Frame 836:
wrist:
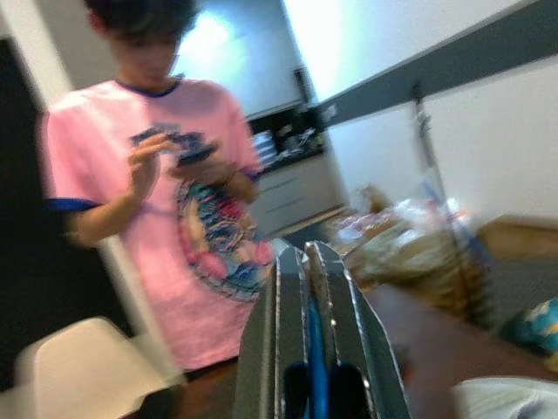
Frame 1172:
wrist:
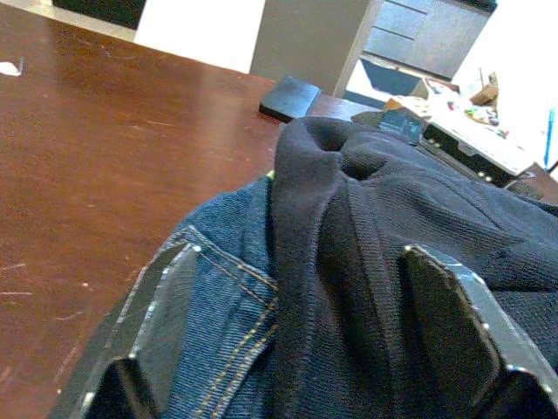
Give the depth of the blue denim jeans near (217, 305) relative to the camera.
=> 12.3 cm
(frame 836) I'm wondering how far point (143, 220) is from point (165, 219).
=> 4.7 cm
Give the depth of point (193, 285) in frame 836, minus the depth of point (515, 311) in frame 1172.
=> 65.6 cm
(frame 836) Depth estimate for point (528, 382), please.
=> 26.7 cm
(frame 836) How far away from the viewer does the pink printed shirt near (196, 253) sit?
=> 76.0 cm
